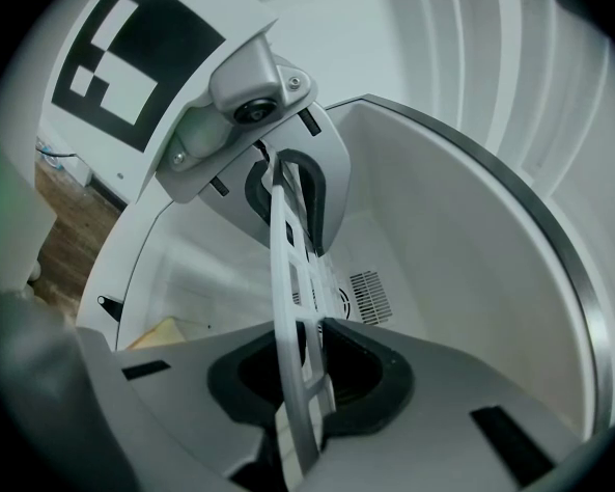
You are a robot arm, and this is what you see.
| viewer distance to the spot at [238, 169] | 3 in |
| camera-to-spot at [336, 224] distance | 5 in |
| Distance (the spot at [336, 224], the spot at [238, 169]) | 3 in |
